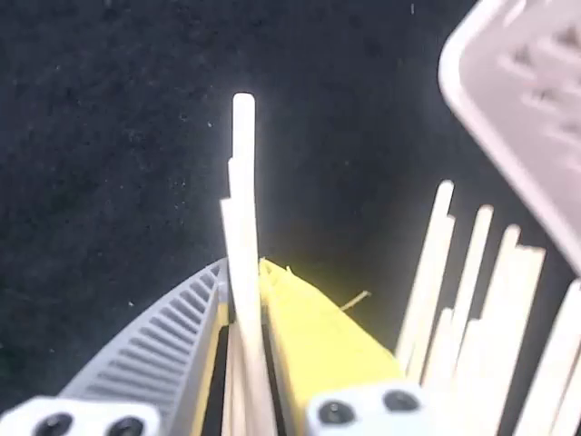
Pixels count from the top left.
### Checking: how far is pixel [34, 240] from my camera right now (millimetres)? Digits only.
121

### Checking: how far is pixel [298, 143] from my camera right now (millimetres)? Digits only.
146

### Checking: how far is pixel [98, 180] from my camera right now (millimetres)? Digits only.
126

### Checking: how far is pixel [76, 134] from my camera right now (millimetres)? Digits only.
125

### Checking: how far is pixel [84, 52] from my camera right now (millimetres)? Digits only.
126

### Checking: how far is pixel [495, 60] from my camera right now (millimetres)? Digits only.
140

